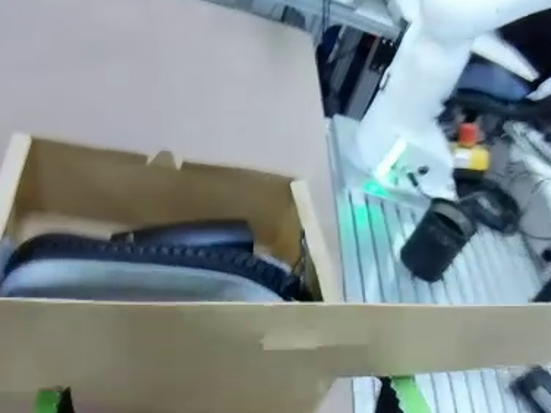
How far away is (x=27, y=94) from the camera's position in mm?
564

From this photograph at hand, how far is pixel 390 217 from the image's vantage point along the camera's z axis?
0.873 meters

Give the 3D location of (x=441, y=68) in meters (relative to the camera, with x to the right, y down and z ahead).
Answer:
(0.268, -0.221, 0.805)

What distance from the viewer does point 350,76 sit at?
224.9 centimetres

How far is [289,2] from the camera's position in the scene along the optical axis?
175.9 centimetres

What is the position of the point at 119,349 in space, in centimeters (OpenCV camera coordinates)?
(-3.8, 3.5, 12.3)

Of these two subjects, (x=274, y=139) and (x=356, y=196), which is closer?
(x=274, y=139)

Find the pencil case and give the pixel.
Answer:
[148,267]

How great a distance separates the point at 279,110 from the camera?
717 mm

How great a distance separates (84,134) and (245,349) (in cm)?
46.9

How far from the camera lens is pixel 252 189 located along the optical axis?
0.433m

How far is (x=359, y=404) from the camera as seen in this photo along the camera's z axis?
0.576m

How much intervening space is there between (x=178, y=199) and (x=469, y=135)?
75.0 centimetres

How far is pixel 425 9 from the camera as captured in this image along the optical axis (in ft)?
2.434

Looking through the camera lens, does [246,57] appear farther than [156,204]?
Yes

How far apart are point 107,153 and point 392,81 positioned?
59.8 cm

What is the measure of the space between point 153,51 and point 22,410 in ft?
1.860

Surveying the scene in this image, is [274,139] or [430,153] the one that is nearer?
[274,139]
